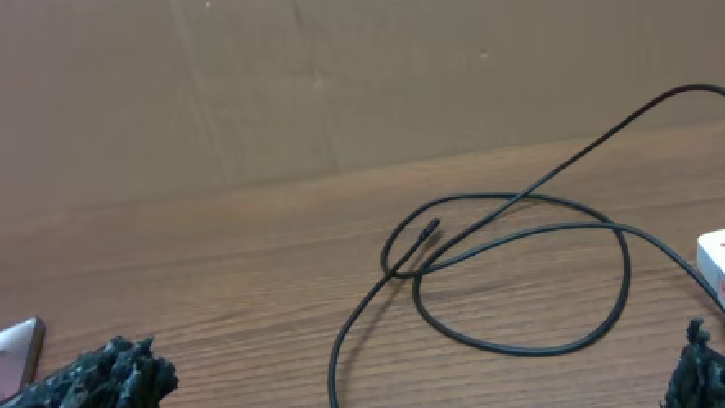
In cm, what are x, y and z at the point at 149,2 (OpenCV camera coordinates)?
(-23.8, -22.7, 61.2)

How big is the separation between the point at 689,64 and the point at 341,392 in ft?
1.64

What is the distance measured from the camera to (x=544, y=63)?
1.859 feet

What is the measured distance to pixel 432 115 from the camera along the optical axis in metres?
0.62

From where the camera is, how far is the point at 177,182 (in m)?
0.72

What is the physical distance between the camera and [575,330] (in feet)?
1.10

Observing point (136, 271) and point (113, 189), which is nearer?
point (136, 271)

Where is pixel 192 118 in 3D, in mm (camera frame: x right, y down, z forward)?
(-206, -105, 670)

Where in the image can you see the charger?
(699,89)

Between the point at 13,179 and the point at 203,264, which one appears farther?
the point at 13,179

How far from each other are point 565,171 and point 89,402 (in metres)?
0.51

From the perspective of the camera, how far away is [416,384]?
335 millimetres

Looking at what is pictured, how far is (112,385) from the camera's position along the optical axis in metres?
0.09

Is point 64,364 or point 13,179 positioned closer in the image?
point 64,364

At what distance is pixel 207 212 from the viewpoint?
65.2 cm

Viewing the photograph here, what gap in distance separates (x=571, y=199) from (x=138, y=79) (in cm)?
51.6

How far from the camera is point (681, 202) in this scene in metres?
0.43

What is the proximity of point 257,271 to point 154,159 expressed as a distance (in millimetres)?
288
